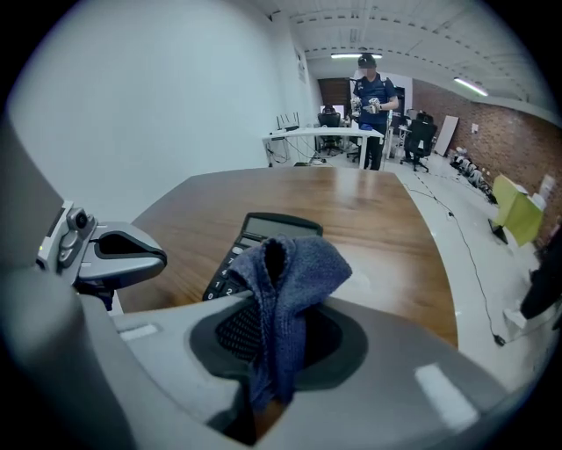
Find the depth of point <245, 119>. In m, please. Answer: 1.00 m
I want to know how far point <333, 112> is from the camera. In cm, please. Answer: 221 cm
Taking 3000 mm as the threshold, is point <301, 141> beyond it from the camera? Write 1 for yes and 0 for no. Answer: 0
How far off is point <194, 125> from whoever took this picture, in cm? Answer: 62 cm
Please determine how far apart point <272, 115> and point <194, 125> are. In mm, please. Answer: 1140 mm
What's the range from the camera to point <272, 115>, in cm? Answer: 138 cm
